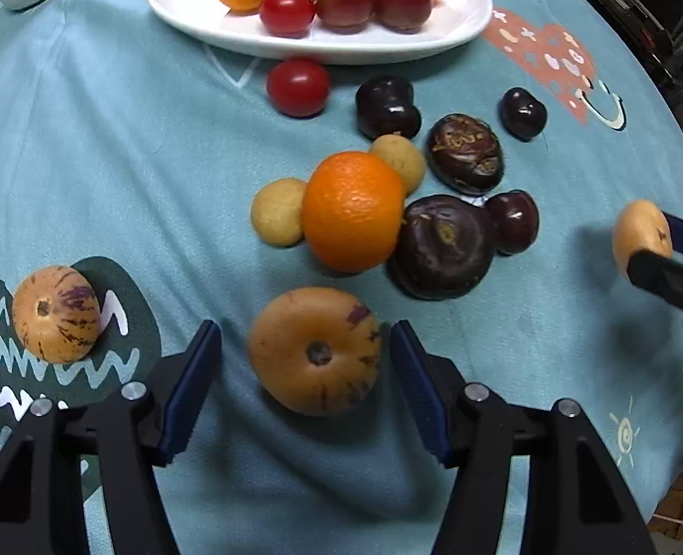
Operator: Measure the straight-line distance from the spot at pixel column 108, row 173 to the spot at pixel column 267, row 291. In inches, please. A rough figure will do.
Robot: 4 in
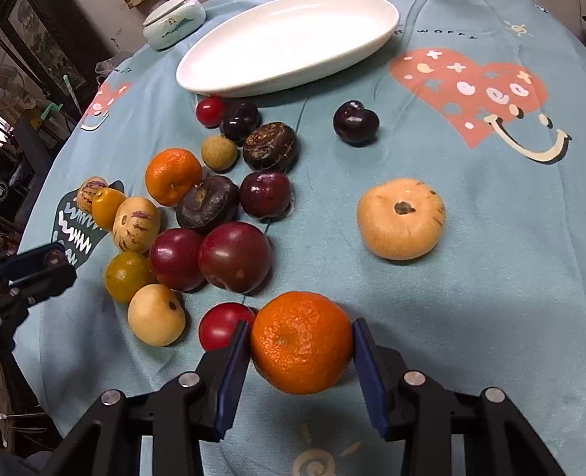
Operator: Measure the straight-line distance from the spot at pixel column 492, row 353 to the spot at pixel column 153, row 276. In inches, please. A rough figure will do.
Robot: 8 in
